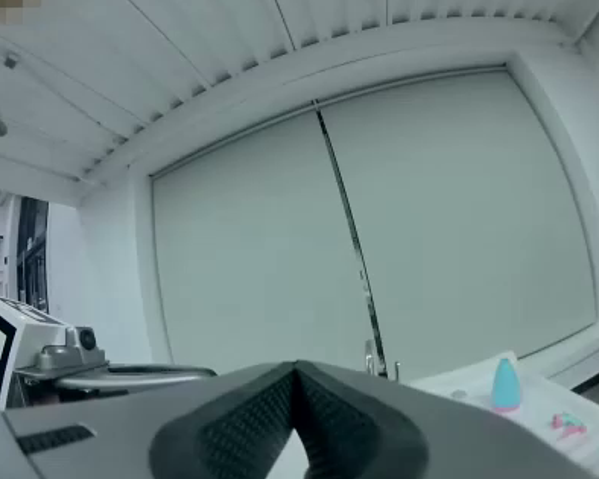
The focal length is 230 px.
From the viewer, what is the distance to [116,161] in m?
2.036

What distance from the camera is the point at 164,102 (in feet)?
5.681

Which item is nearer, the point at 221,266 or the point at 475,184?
the point at 475,184

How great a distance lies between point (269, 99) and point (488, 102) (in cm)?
178.9

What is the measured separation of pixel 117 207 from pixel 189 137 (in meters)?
1.115

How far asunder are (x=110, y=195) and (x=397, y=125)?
297.0cm

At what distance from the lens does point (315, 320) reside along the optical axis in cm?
157.3

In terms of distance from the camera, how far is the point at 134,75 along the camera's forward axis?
134.2 cm

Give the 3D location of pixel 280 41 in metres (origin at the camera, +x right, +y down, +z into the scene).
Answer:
(-0.139, -1.546, 1.478)

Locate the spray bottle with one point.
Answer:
[503,383]

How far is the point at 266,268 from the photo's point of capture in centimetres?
173.2

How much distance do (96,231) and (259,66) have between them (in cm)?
248.9

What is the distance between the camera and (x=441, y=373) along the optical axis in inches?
50.12

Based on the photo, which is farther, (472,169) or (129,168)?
(129,168)

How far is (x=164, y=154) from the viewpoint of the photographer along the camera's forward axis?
79.69 inches

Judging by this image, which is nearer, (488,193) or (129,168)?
(488,193)

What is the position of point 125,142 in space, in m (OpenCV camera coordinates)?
(-1.857, -1.065, 2.004)

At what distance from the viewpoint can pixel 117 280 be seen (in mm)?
1924
